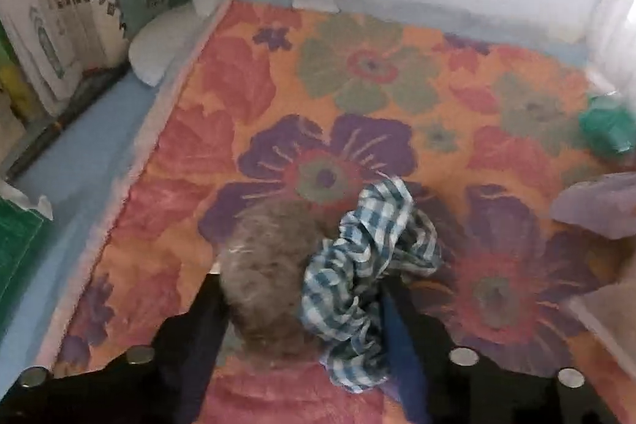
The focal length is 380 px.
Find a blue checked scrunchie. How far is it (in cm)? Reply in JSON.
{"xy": [366, 268], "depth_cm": 11.0}
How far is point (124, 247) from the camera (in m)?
0.155
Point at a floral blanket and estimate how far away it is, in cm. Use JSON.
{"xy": [366, 60], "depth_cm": 23.9}
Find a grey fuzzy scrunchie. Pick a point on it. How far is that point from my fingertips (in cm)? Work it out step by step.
Where the fingertips would meet: pixel (298, 284), depth ≈ 13.1 cm
Grey fuzzy scrunchie: pixel (268, 262), depth ≈ 10.8 cm
Ahead = object depth − fingertip depth = 10.8 − 13.1 = -2.3 cm
Right of the fingertips ≈ -0.9 cm
Down from the fingertips ≈ -1.3 cm
Distance = √(ahead² + right² + down²) = √((-2.3)² + (-0.9)² + (-1.3)²) = 2.8 cm
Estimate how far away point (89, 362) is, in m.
0.121
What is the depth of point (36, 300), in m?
0.147
